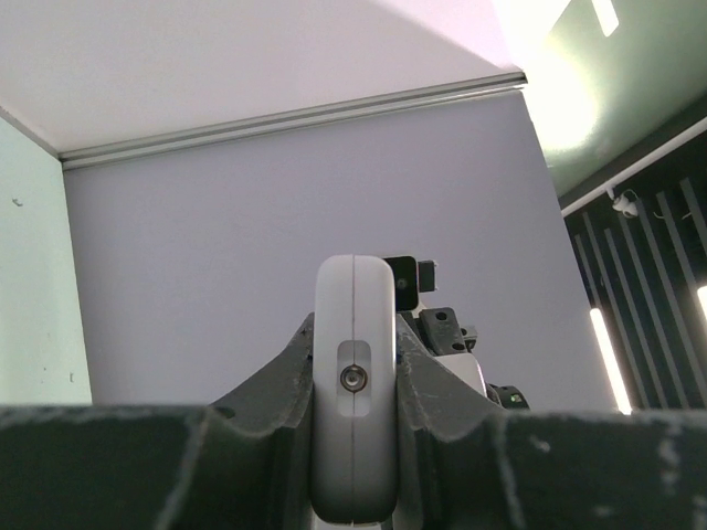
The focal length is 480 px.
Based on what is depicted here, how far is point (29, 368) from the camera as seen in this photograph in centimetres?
64.2

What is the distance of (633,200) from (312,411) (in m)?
2.65

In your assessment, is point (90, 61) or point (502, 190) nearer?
point (90, 61)

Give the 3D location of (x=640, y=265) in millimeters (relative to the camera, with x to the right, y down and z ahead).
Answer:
(1431, 3, 2325)

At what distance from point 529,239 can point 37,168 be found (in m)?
0.90

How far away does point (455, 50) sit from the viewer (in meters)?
0.88

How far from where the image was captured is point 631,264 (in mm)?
2425

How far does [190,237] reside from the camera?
92.3cm

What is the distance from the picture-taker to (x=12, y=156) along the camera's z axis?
71.7 centimetres

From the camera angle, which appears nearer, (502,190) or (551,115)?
(502,190)

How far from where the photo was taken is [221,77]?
2.638ft

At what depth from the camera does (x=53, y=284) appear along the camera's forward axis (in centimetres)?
75.2

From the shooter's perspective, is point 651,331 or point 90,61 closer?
point 90,61

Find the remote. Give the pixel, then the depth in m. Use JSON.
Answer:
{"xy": [354, 331], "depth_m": 0.097}

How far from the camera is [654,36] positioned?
4.834 feet

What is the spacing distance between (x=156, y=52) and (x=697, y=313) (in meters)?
2.35

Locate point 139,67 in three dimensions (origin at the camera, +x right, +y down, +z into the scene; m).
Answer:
(-0.328, -0.303, 0.732)

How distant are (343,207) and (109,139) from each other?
46.0 cm
